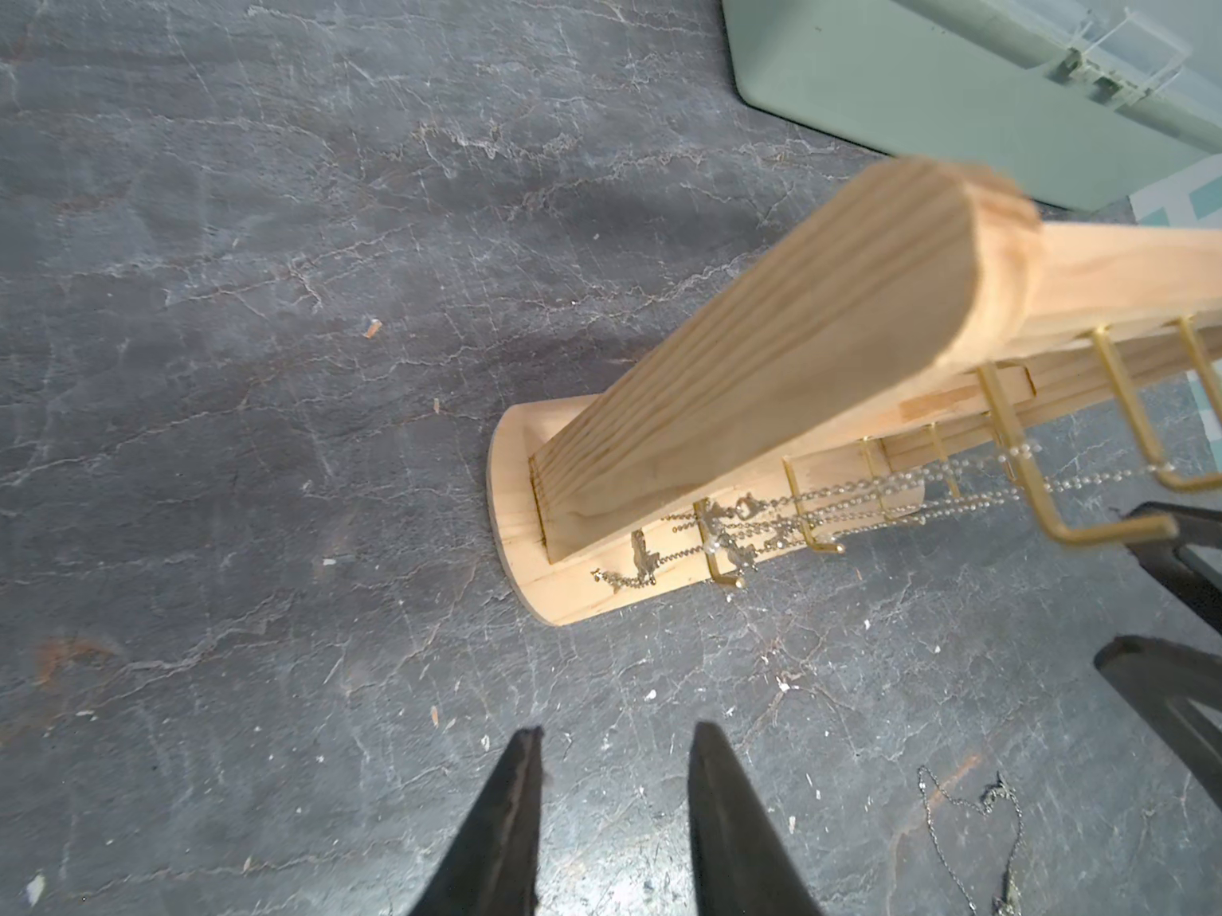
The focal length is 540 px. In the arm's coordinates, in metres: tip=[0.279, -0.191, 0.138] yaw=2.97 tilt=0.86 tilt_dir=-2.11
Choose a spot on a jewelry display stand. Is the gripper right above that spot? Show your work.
Jewelry display stand: at (934, 320)
Where the gripper would land: (489, 703)
Gap right in the picture ≈ 0.015 m
Gap up in the picture ≈ 0.053 m
Picture right, in the arm's axes = (cos(yaw), sin(yaw)) = (cos(2.97), sin(2.97)) = (-0.985, 0.171)
Picture up, in the arm's axes = (-sin(yaw), cos(yaw)) = (-0.171, -0.985)
Move = gap right × picture right + gap up × picture up = 0.015 × (-0.985, 0.171) + 0.053 × (-0.171, -0.985) = (-0.024, -0.050) m
Goal = tip + move = (0.279, -0.191) + (-0.024, -0.050) = (0.255, -0.241) m
Length of the move = √((-0.024)² + (-0.050)²) = 0.055 m
Lined up (within 0.02 m)? 0.055 ≥ 0.02, so no
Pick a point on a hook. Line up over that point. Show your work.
Hook: at (1125, 393)
Where the gripper would land: (489, 703)
Gap right in the picture ≈ 0.084 m
Gap up in the picture ≈ 0.062 m
Picture right, in the arm's axes = (cos(yaw), sin(yaw)) = (cos(2.97), sin(2.97)) = (-0.985, 0.171)
Picture up, in the arm's axes = (-sin(yaw), cos(yaw)) = (-0.171, -0.985)
Move = gap right × picture right + gap up × picture up = 0.084 × (-0.985, 0.171) + 0.062 × (-0.171, -0.985) = (-0.093, -0.047) m
Goal = tip + move = (0.279, -0.191) + (-0.093, -0.047) = (0.186, -0.238) m
Length of the move = √((-0.093)² + (-0.047)²) = 0.104 m
Lined up to begin with (within 0.02 m)? 0.104 ≥ 0.02, so no
